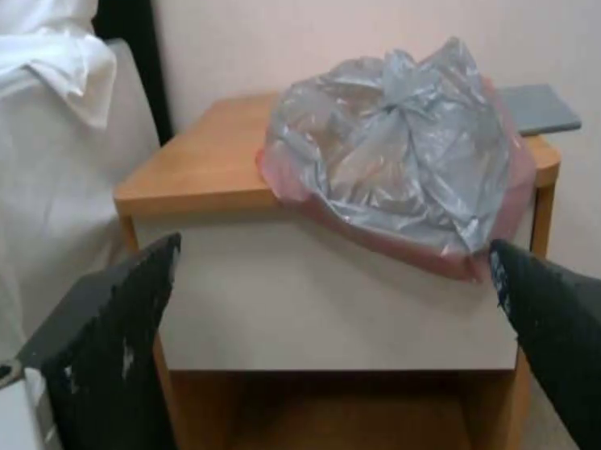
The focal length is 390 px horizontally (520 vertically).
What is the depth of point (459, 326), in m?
0.365
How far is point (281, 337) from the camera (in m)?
0.395
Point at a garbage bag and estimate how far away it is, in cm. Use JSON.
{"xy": [396, 150], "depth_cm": 30.9}
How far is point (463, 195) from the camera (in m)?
0.274
